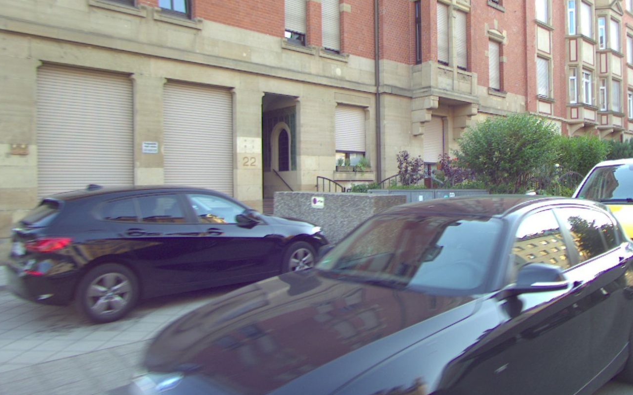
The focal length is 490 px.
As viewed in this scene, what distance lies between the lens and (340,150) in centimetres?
1506

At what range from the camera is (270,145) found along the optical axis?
595 inches

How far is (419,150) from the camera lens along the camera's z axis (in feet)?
54.7

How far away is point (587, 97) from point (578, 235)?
25800 millimetres

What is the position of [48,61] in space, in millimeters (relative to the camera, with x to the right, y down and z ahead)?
(-5321, -2616, 9892)

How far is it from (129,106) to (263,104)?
16.6ft

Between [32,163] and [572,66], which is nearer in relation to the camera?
[32,163]

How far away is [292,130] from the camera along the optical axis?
14223 mm

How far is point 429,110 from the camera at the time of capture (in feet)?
52.6

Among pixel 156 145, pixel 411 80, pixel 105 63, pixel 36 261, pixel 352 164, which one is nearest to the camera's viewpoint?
pixel 36 261

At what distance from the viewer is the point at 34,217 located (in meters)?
5.56

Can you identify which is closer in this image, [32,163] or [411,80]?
[32,163]

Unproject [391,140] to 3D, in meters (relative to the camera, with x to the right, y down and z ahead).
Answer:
(2.47, -1.80, 15.75)

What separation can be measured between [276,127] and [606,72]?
22.8 metres

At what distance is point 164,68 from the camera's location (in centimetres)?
1122

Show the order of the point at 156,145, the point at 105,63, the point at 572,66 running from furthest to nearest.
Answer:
the point at 572,66, the point at 156,145, the point at 105,63

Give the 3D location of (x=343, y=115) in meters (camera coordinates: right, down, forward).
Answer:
(0.87, -2.46, 15.10)

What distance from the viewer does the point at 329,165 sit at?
14456mm

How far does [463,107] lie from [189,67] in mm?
10331

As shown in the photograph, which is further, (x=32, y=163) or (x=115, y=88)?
(x=115, y=88)

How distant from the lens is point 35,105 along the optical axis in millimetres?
9811

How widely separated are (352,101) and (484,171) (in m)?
6.22

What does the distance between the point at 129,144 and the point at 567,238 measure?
9.47m
